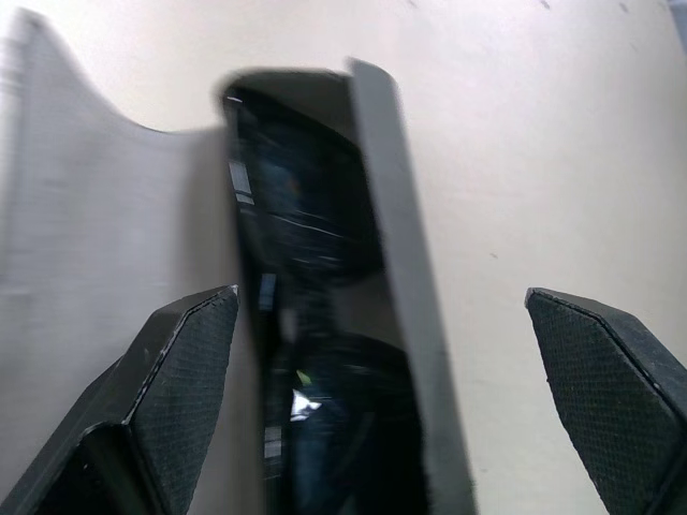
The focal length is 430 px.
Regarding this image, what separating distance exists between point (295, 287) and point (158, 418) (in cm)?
5.1

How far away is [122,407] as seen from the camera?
0.058 metres

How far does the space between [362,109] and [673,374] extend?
0.311 feet

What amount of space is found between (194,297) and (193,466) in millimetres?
32

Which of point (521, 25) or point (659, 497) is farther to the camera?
point (521, 25)

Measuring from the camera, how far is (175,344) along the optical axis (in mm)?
69

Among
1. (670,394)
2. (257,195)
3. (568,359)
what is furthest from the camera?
(257,195)

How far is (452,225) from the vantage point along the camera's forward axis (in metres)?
0.149

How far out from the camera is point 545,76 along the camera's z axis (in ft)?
0.580

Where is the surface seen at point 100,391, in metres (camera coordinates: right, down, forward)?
(-0.036, 0.020, 0.061)

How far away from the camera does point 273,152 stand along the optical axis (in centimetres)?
11.9

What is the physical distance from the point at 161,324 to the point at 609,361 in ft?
0.253

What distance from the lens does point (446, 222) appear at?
0.487ft

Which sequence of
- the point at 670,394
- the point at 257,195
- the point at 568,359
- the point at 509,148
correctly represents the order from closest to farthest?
the point at 670,394 → the point at 568,359 → the point at 257,195 → the point at 509,148

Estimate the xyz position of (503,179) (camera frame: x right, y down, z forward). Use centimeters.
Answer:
(6.0, -3.0, 15.9)

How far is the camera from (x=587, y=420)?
0.077m

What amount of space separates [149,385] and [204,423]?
0.022 meters

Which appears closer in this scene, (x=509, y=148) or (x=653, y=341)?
(x=653, y=341)

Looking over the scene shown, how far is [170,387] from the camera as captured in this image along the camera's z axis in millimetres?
66

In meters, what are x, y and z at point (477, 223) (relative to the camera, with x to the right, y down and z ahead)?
(0.047, -0.013, 0.150)

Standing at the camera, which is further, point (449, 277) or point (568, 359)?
point (449, 277)

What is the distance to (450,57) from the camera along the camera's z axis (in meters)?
0.173

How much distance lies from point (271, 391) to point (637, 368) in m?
0.072
